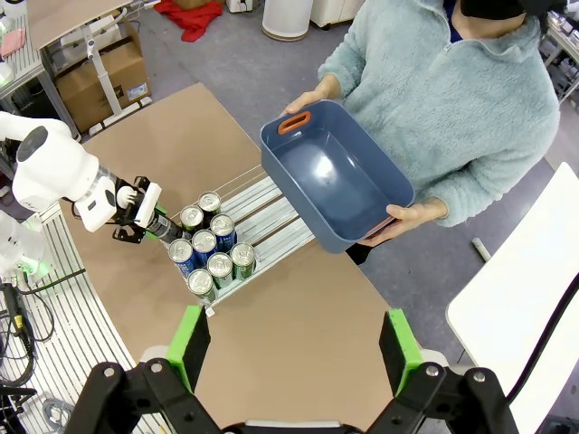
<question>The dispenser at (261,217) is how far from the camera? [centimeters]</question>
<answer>The depth is 84.7 cm.</answer>
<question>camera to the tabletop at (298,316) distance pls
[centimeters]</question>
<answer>Roughly 76.1 cm from the viewpoint.</answer>
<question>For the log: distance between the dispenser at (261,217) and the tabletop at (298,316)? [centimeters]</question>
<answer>Approximately 27.2 cm.</answer>
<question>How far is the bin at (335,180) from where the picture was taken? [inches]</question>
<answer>It's about 27.0 in away.</answer>
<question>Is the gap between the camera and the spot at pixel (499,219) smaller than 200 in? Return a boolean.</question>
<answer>True</answer>
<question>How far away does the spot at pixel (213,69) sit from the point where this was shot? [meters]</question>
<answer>It's roughly 2.216 m from the lens.</answer>
